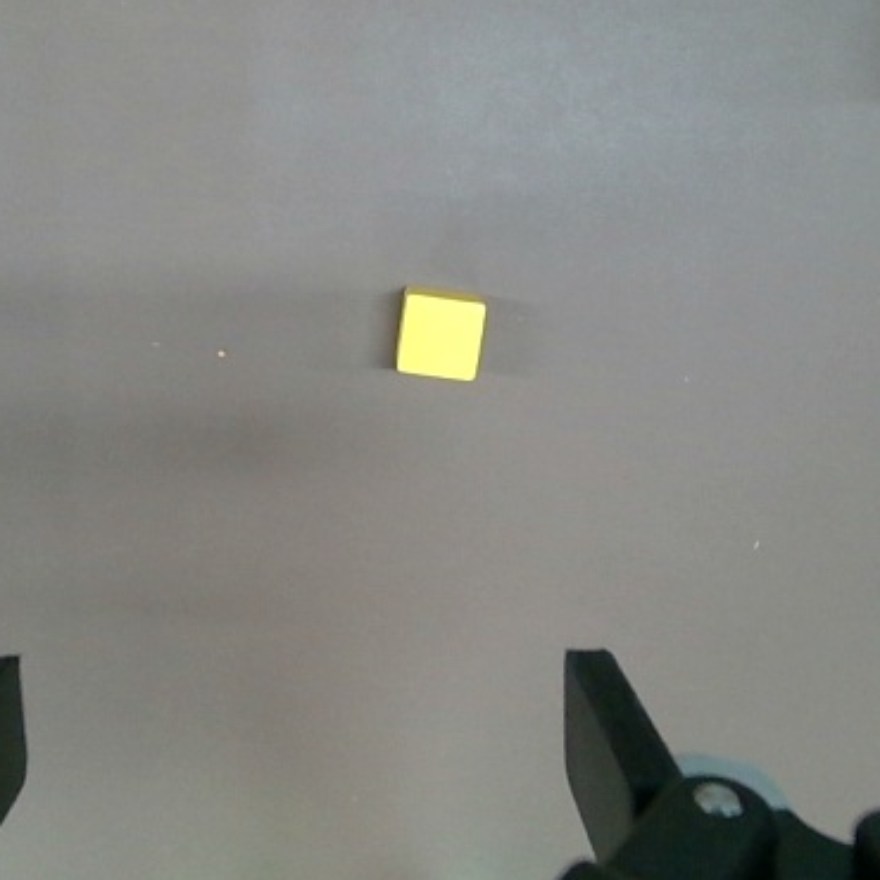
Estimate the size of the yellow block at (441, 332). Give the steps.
Actual span ≈ 5.4 cm
Edge pixels: (435, 377), (447, 292)
Apparent span = sqrt((447 - 435)^2 + (377 - 292)^2) = 86 px
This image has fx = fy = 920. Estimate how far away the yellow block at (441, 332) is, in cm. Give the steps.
Distance from the camera = focal length * actual span / apparent span = 920 * 5.4 / 86 = 57.8 cm
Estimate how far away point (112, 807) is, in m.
0.697
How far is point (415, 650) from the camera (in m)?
0.661
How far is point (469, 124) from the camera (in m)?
0.595
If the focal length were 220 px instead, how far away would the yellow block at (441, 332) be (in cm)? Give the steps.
Distance from the camera = focal length * actual span / apparent span = 220 * 5.4 / 86 = 13.8 cm
